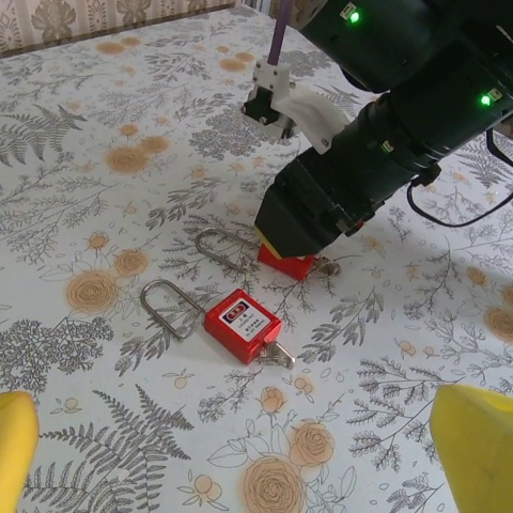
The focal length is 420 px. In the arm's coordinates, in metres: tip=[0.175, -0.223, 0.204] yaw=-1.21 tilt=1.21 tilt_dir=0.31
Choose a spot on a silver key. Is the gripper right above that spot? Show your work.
Silver key: pixel (282, 355)
Going straight down, the gripper lands: below the picture
Gap right in the picture ≈ 0.061 m
Gap up in the picture ≈ 0.114 m
Picture right, in the arm's axes = (cos(yaw), sin(yaw)) = (cos(-1.21), sin(-1.21)) = (0.353, -0.936)
Picture up, in the arm's axes = (-sin(yaw), cos(yaw)) = (0.936, 0.353)
Move = gap right × picture right + gap up × picture up = 0.061 × (0.353, -0.936) + 0.114 × (0.936, 0.353) = (0.128, -0.017) m
New position = tip + move = (0.175, -0.223) + (0.128, -0.017) = (0.303, -0.240) m
Length of the move = √(0.128² + (-0.017)²) = 0.129 m
Lined up (within 0.02 m)? 0.129 ≥ 0.02, so no
